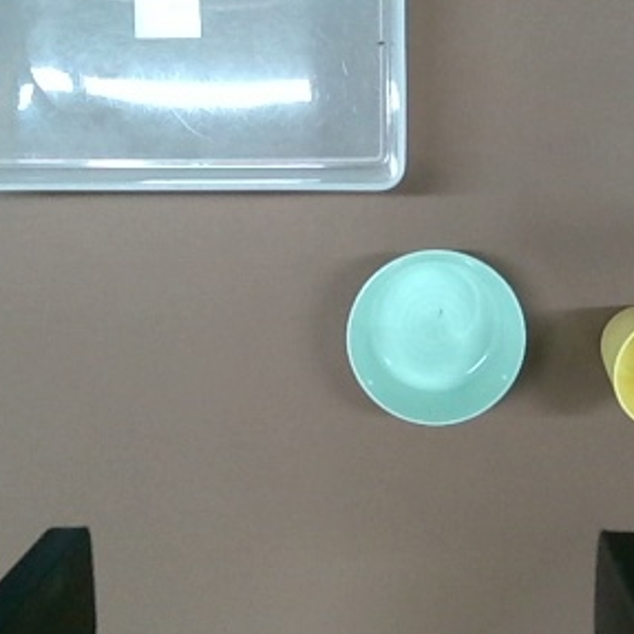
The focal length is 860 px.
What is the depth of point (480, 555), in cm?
63.9
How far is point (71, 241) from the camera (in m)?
0.610
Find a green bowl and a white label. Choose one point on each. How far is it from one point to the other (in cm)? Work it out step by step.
Green bowl: at (438, 336), depth ≈ 61.8 cm
White label: at (166, 7), depth ≈ 58.9 cm
Offset in the image plane ≈ 29.7 cm
Depth offset = 61.8 − 58.9 = 2.9 cm
Distance = √(offset in the image plane² + depth offset²) = √(29.7² + 2.9²) = 29.8 cm
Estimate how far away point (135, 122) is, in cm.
60.0
